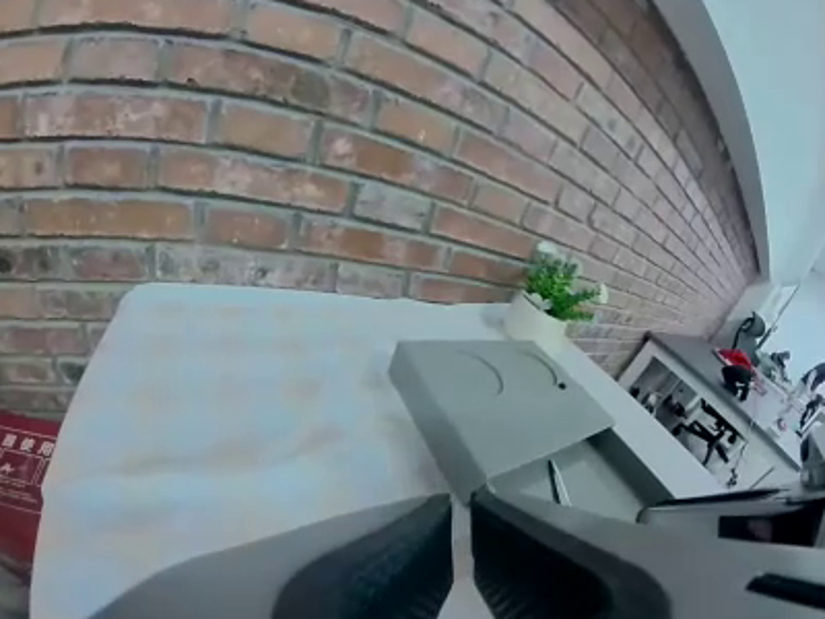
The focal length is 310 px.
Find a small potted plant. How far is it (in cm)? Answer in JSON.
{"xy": [551, 300], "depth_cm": 55.4}
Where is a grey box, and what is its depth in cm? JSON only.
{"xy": [491, 409], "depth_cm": 30.7}
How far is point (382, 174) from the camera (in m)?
0.38
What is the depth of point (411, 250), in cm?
47.2
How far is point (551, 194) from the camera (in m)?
0.54
